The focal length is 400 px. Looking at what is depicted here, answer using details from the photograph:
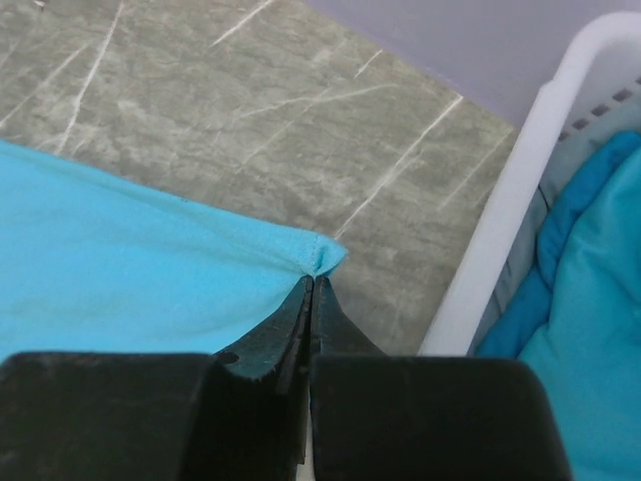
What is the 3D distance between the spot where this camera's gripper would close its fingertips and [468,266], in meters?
0.066

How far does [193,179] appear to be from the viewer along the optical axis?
0.251 metres

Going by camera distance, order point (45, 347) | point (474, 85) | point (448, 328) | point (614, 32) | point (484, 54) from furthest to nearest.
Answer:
point (474, 85) → point (484, 54) → point (45, 347) → point (614, 32) → point (448, 328)

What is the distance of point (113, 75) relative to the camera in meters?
0.251

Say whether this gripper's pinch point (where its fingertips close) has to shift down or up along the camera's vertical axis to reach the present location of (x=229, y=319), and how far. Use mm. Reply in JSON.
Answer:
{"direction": "down", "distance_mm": 28}

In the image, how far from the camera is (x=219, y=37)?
10.47 inches

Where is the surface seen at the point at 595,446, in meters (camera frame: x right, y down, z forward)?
(0.153, 0.119, 0.222)

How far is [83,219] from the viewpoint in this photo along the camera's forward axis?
9.17 inches

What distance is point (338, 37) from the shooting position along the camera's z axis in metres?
0.281

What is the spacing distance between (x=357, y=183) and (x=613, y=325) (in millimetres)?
174

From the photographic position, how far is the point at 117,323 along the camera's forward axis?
228 mm

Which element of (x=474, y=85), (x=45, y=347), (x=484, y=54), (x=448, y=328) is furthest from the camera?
(x=474, y=85)

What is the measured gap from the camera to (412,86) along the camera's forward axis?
0.286 meters

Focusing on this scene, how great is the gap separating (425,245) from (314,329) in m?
0.192

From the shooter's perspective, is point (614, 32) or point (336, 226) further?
point (336, 226)

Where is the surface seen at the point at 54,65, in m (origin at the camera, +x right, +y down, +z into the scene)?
(-0.172, -0.109, 0.245)

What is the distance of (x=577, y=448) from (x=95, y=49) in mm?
380

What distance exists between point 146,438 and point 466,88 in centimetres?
31.1

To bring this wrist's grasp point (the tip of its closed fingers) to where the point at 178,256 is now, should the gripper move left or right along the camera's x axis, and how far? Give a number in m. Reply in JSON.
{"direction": "left", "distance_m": 0.083}

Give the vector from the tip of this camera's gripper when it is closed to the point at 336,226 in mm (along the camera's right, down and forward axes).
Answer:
(11, -26, 114)

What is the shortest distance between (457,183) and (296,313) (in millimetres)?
212

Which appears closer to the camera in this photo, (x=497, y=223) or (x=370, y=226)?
(x=497, y=223)

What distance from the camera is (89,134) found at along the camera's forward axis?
244 millimetres

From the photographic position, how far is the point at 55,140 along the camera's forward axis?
0.240 metres

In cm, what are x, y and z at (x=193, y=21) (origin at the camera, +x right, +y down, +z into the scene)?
(-9.1, -14.7, 26.4)

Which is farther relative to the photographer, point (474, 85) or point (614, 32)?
point (474, 85)

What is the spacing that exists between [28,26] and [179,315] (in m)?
0.206
